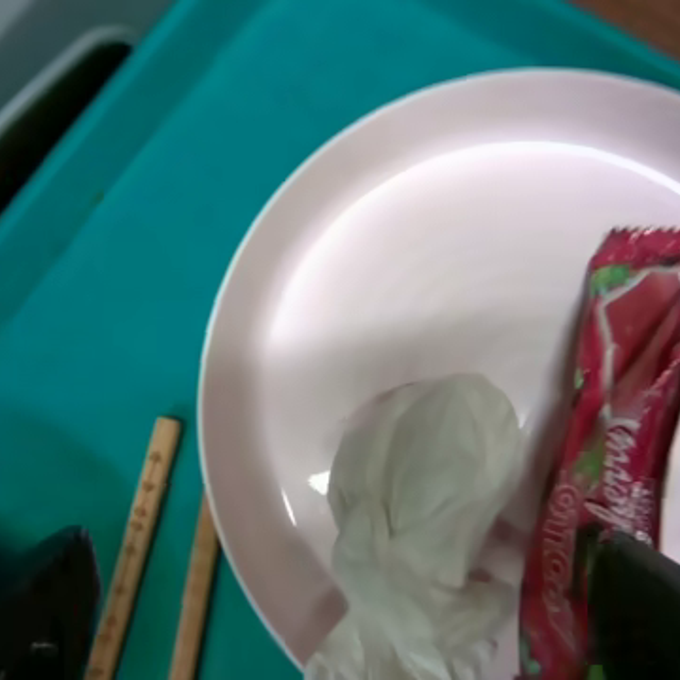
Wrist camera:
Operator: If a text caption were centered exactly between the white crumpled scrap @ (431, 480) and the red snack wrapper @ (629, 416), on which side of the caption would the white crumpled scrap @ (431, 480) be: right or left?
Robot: left
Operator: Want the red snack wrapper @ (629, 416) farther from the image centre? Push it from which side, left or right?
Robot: left
